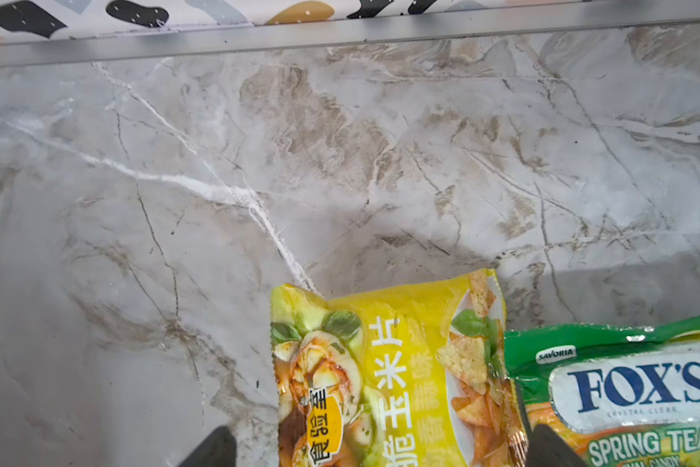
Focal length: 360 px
If the image is split into two equal columns numbered 0 and 1 from the right, which holds the green packet at column 638, row 394, column 1 or column 0?
Options: column 0 | column 1
column 0
Seen from the camera, does reaching the green packet at column 638, row 394 from its right put the hand between the yellow packet at column 402, row 441 and the green packet at column 638, row 394?
Options: no | yes
no
